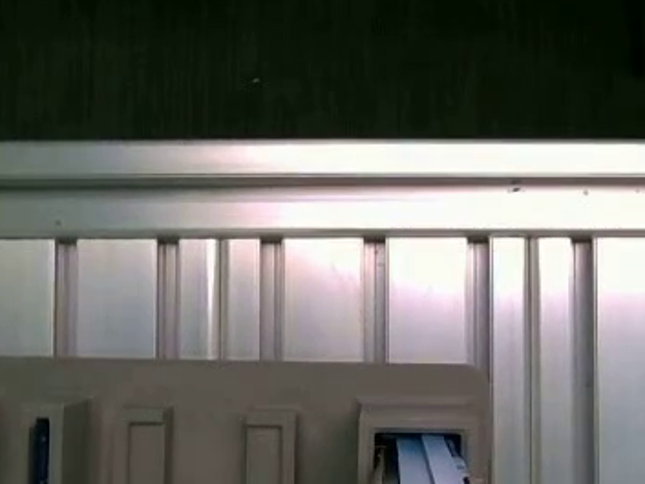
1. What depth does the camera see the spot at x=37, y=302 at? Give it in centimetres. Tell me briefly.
The camera sees the spot at x=37, y=302 at a depth of 28.4 centimetres.
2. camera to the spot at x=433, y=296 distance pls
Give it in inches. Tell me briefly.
The distance between the lens and the spot at x=433, y=296 is 10.8 inches.
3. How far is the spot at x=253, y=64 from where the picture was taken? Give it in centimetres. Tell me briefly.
Seen from the camera, the spot at x=253, y=64 lies at a depth of 111.1 centimetres.
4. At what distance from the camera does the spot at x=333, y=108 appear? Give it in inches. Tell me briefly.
The depth of the spot at x=333, y=108 is 43.0 inches.
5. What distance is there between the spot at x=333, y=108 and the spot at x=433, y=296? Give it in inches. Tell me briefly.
Between the spot at x=333, y=108 and the spot at x=433, y=296, the distance is 33.4 inches.
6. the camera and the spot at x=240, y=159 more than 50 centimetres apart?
no
